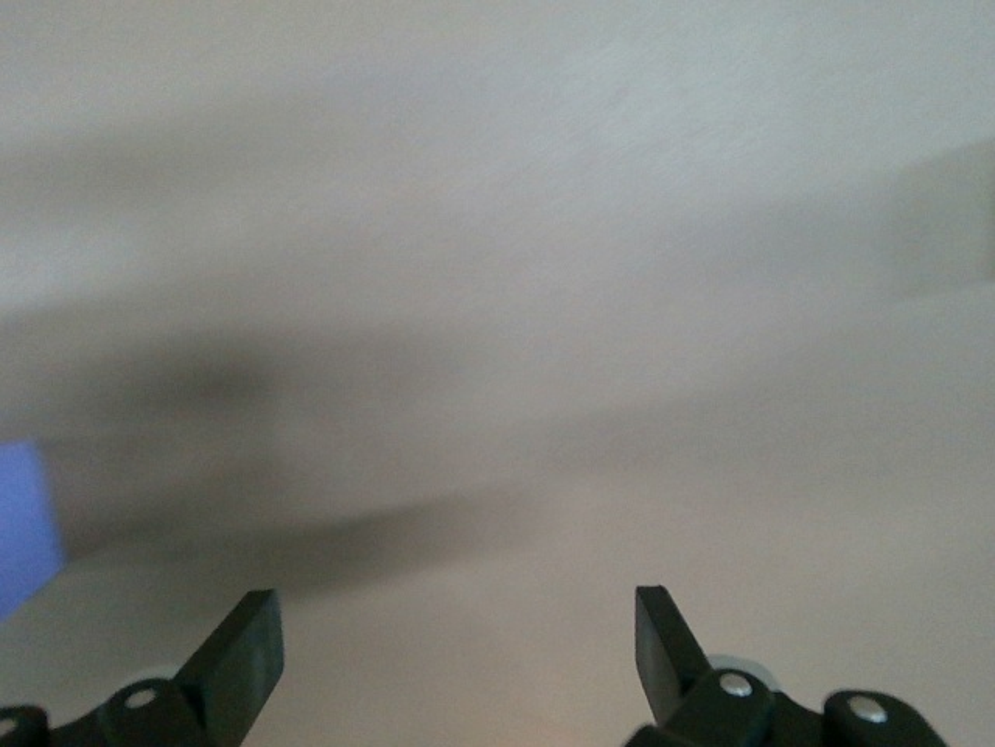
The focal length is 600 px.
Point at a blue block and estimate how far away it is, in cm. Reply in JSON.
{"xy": [33, 559], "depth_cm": 25.3}
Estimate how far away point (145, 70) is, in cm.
23.3
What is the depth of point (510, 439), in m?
0.282
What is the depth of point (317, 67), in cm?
23.9
